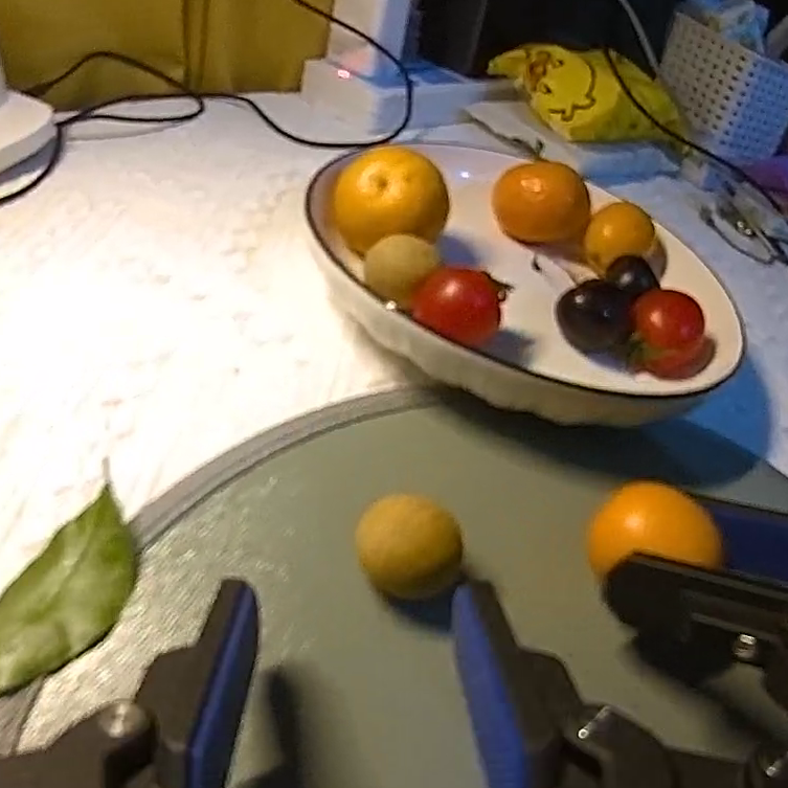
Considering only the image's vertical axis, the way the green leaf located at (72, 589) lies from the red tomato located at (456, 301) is down.
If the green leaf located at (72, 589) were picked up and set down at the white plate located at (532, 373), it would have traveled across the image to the right.
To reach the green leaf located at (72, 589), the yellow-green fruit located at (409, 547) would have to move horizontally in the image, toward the left.
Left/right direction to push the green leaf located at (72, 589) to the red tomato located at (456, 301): right.
